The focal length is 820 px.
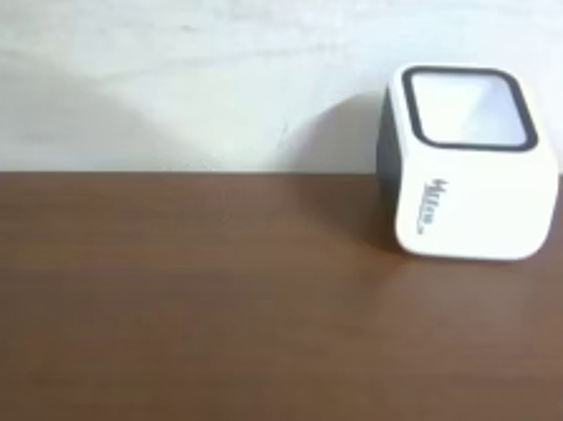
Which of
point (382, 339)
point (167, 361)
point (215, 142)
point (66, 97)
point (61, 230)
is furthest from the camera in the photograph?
point (215, 142)

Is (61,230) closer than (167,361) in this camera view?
No

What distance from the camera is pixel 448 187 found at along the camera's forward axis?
0.531 metres

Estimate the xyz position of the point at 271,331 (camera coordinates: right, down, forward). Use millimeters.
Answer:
(-7, 65, 450)

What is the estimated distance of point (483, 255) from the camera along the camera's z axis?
0.549 m

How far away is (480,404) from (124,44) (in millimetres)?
342

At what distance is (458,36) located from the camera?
2.086 ft

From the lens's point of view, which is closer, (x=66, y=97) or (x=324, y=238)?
(x=324, y=238)

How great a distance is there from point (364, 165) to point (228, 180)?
109mm

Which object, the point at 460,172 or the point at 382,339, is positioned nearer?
the point at 382,339

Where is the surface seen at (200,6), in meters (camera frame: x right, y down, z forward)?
(-0.058, -0.142, 0.589)

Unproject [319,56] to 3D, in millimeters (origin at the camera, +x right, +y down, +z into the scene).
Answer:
(23, -109, 622)

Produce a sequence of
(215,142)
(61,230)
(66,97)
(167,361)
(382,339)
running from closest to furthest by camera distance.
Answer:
(167,361) < (382,339) < (61,230) < (66,97) < (215,142)

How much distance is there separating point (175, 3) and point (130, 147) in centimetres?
11.1

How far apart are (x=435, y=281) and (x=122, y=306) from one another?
7.41 inches

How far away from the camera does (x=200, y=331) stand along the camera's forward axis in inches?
17.38

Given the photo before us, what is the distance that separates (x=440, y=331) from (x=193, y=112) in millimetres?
255

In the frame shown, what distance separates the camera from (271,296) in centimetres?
48.3

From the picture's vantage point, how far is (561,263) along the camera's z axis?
0.557m

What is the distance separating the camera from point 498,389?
426 mm

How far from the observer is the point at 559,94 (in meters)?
0.671

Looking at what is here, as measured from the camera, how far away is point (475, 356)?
45.1 centimetres

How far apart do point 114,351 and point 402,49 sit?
330mm
